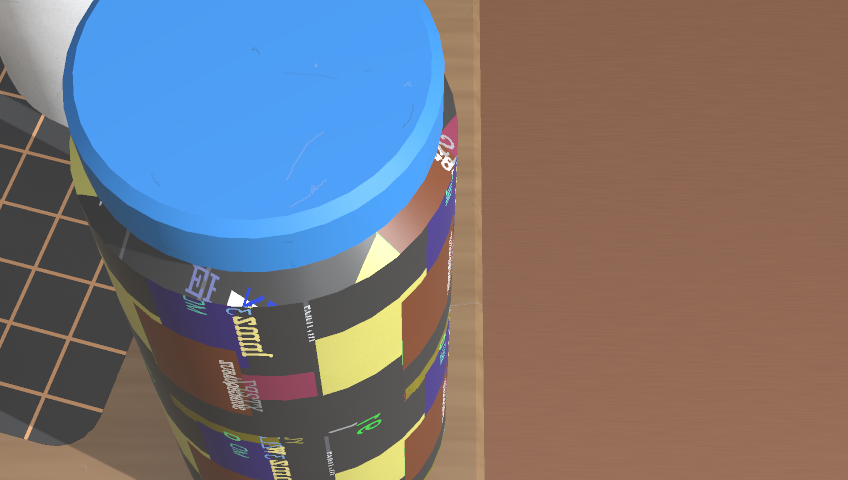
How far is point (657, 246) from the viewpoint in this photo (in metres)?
1.24

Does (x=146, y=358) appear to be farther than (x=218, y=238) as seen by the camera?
Yes

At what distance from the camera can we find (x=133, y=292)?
0.811 ft

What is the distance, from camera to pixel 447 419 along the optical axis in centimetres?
36.6

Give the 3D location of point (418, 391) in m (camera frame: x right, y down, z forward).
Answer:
(-0.001, 0.030, 0.297)

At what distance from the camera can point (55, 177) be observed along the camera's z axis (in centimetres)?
39.8

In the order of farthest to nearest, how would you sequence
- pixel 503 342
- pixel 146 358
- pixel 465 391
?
1. pixel 503 342
2. pixel 465 391
3. pixel 146 358

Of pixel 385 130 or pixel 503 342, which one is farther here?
pixel 503 342

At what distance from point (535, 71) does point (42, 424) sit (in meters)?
1.00

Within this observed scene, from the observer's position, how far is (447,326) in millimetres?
301

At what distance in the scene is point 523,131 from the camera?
1.30 meters

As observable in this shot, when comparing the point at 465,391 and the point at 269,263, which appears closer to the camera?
the point at 269,263

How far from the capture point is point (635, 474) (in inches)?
45.24

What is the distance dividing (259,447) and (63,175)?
139 mm

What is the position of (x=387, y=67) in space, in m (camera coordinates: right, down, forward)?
(-0.006, -0.027, 0.230)

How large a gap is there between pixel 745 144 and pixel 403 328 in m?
1.07

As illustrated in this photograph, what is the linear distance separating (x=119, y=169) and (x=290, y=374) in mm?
54

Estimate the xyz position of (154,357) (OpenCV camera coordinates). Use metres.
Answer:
(-0.050, 0.022, 0.274)

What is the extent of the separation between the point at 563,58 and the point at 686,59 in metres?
0.11

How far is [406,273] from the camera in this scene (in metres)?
0.24

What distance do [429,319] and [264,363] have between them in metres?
0.04

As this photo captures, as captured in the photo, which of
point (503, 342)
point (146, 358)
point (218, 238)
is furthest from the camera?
point (503, 342)

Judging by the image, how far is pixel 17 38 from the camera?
37.3cm
